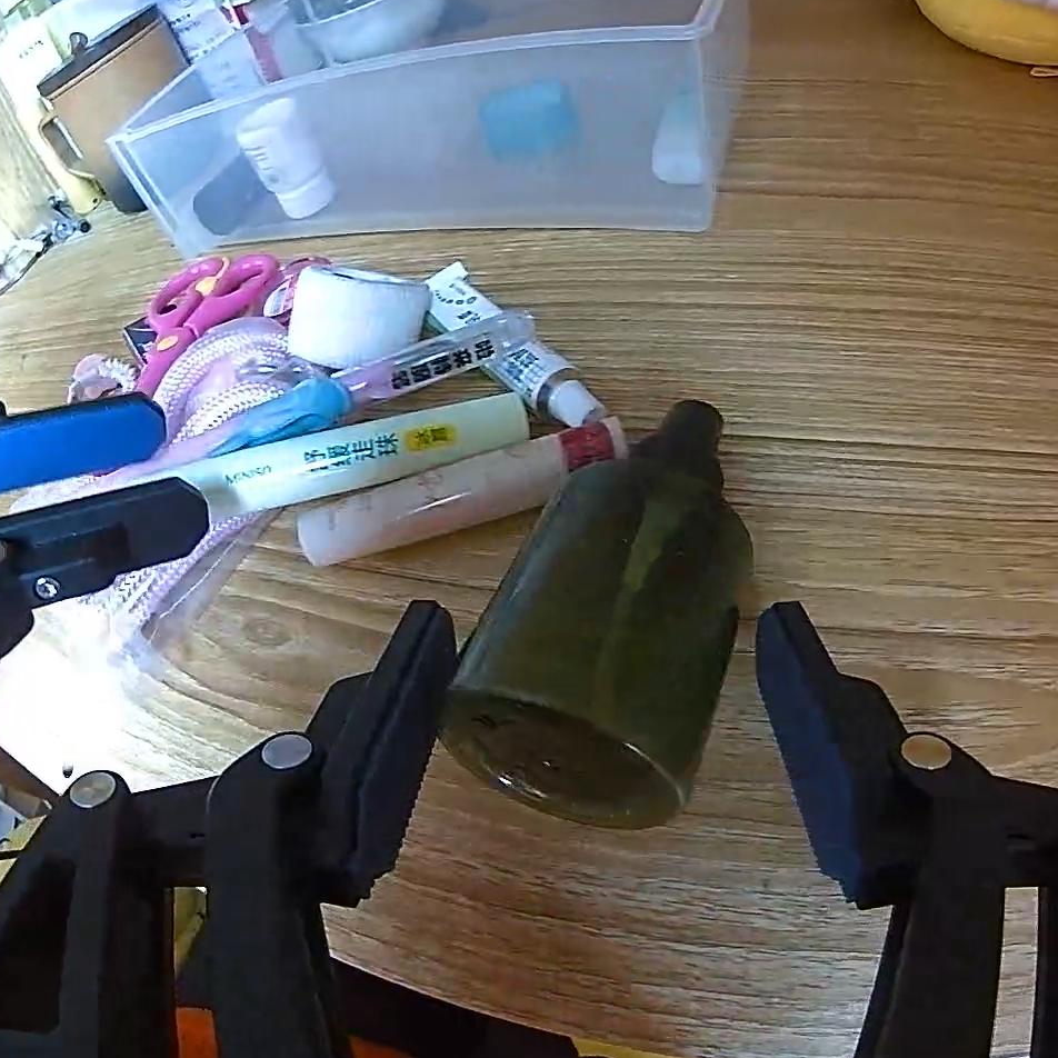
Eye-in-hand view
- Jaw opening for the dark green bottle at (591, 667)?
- Roughly 4.1 centimeters.
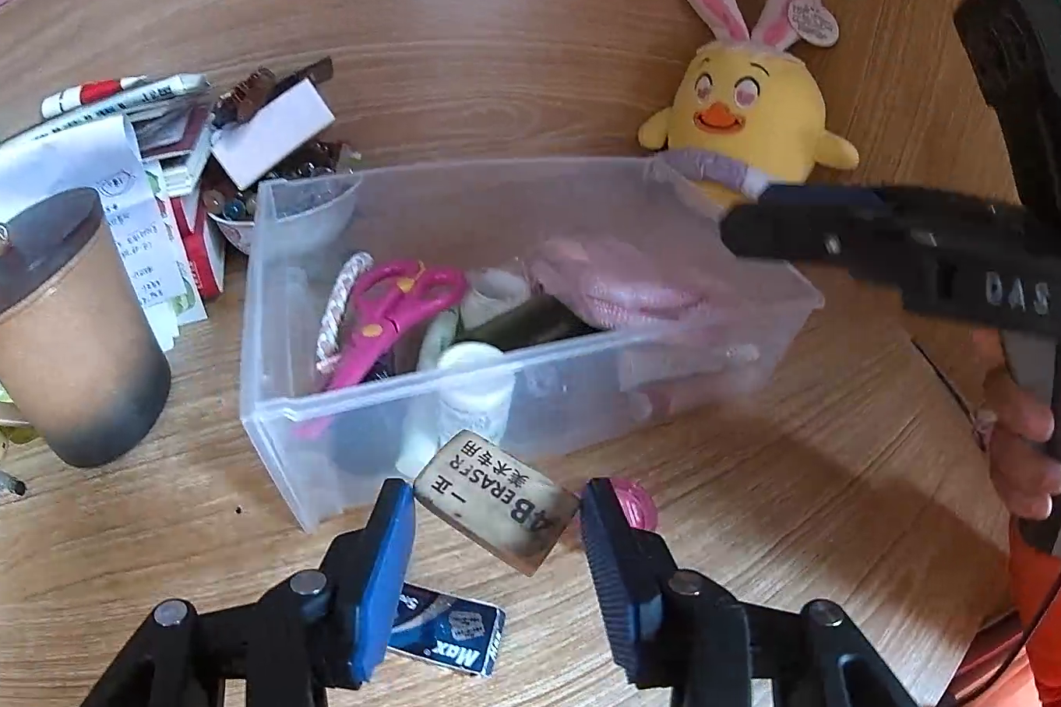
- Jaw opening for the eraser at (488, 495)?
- Roughly 2.4 centimeters.
